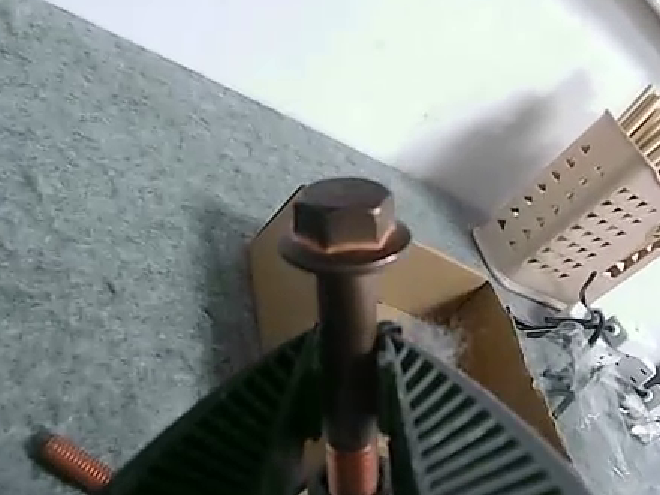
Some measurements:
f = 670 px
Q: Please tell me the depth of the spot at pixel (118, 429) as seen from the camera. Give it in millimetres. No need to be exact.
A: The camera is 231mm from the spot at pixel (118, 429).
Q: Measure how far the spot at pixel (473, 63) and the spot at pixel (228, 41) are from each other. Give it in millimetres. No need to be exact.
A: 219mm
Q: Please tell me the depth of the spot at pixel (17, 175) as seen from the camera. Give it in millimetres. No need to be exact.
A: Roughly 278mm.
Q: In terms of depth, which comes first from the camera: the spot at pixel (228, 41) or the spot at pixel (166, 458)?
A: The nearer one is the spot at pixel (166, 458).
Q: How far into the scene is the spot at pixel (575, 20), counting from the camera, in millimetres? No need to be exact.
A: It's 577mm away.
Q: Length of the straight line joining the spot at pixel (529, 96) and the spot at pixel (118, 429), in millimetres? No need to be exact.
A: Approximately 520mm.
